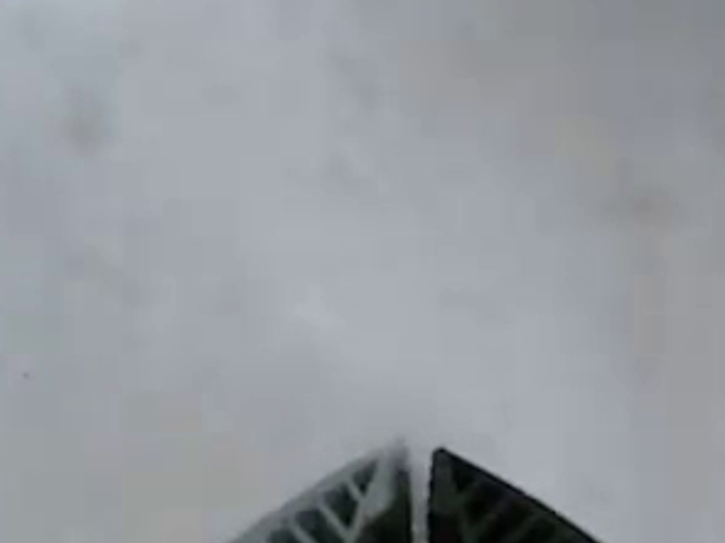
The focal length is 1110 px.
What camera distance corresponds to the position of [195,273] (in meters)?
0.163

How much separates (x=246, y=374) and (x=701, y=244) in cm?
6.5

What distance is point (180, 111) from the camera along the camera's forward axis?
16.8 cm

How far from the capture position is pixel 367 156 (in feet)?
0.516

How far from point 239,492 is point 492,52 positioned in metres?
0.070

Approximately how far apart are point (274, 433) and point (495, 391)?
32mm

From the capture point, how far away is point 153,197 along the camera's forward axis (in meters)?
0.167

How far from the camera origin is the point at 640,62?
0.479 ft

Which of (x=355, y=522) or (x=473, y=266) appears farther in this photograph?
(x=473, y=266)

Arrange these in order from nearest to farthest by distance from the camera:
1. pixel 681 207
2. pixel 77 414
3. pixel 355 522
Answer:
pixel 355 522, pixel 681 207, pixel 77 414

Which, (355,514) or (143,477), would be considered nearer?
(355,514)

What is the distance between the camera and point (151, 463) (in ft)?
0.528

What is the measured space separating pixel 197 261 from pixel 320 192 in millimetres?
21

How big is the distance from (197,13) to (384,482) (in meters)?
0.081

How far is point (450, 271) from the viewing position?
151mm

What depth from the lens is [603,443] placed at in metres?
0.140

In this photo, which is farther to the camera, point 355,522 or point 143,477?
point 143,477

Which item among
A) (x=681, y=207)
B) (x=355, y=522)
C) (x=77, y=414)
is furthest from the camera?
(x=77, y=414)

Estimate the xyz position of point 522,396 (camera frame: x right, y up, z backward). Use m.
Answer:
(0.021, -0.017, -0.145)

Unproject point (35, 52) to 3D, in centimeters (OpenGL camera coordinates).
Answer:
(-5.0, 3.4, -17.8)

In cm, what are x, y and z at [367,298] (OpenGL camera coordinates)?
(0.1, -0.4, -15.4)

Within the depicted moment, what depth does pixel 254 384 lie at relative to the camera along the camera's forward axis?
0.158 meters

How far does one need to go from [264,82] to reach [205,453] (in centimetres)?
5.4
